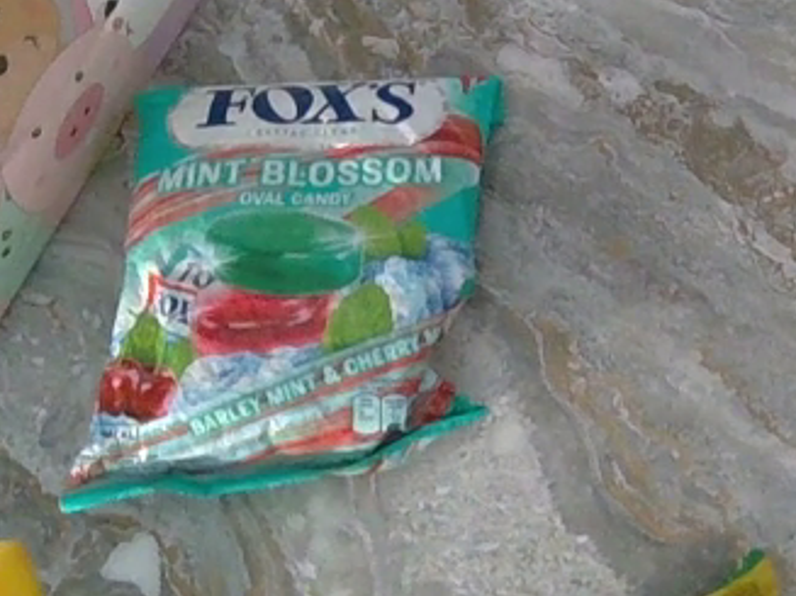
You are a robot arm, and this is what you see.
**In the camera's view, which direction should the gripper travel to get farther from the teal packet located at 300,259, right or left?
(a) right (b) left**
a

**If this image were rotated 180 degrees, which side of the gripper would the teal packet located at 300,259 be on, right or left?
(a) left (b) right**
b

